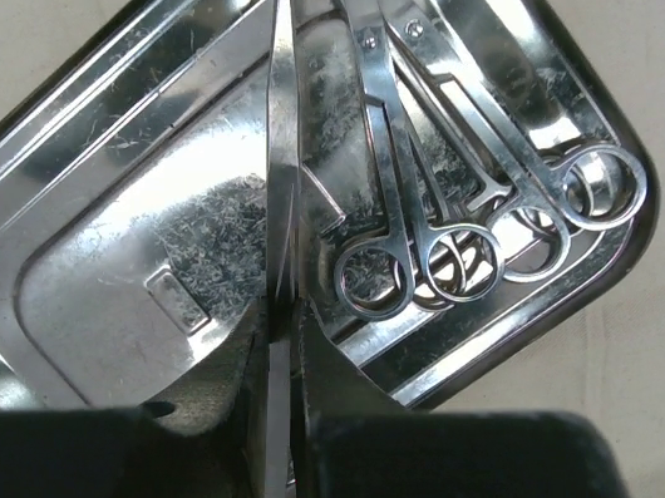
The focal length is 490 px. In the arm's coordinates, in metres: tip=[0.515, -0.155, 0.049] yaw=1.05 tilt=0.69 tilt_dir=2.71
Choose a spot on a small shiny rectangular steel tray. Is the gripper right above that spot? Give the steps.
Small shiny rectangular steel tray: at (83, 256)
Where the gripper would land: (293, 282)
Gap right in the picture: about -0.075 m
Gap up in the picture: about 0.008 m
Picture right, in the arm's axes = (cos(yaw), sin(yaw)) = (cos(1.05), sin(1.05)) = (0.498, 0.867)
Picture up, in the arm's axes = (-sin(yaw), cos(yaw)) = (-0.867, 0.498)
Move = gap right * picture right + gap up * picture up = -0.075 * (0.498, 0.867) + 0.008 * (-0.867, 0.498) = (-0.044, -0.061) m
New position = tip + move = (0.515, -0.155) + (-0.044, -0.061) = (0.471, -0.216) m
Length of the move = sqrt((-0.044)^2 + (-0.061)^2) = 0.075 m
Lined up (within 0.02 m)? 0.075 >= 0.02, so no
